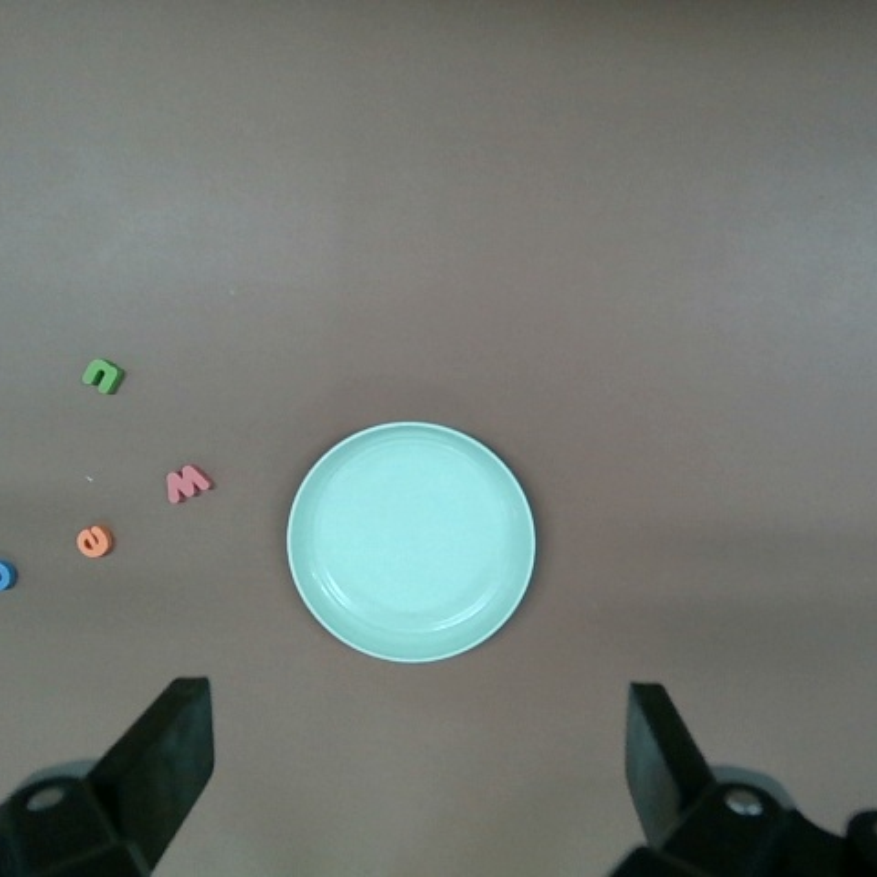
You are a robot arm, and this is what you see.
- would the mint-green plate at pixel (413, 539) be more than 20 inches across
= no
- How far back from the lens is the mint-green plate at pixel (413, 539) (inches)? Leave out the unit.
= 23.0
